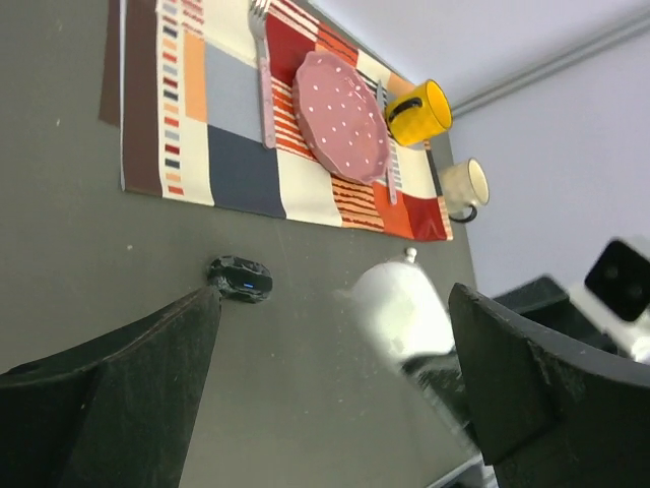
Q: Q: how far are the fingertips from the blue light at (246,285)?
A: The blue light at (246,285) is 22.7cm away.
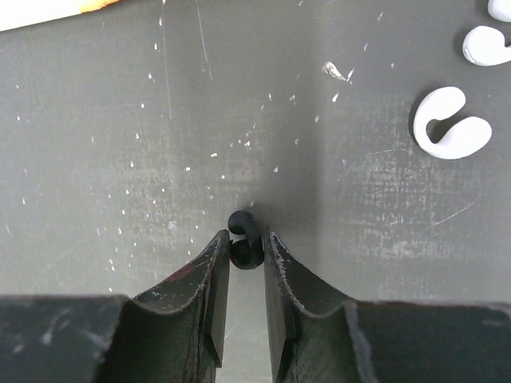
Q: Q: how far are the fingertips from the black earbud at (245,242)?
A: The black earbud at (245,242) is 0.3cm away.
